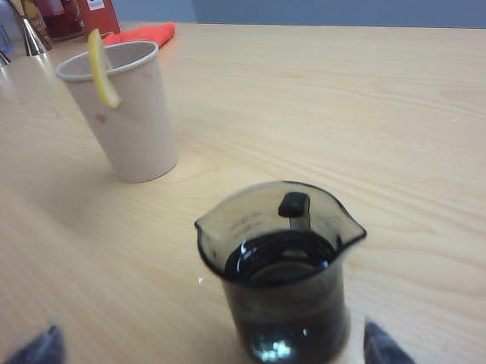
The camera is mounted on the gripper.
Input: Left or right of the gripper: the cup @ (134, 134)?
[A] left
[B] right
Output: A
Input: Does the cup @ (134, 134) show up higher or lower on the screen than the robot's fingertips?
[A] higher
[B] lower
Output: A
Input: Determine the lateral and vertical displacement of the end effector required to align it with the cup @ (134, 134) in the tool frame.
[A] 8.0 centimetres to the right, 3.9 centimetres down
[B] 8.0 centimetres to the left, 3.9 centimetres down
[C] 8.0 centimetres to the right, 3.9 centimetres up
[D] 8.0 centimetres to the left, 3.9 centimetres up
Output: B
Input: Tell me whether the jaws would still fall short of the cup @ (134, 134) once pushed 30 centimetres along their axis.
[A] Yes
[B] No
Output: B
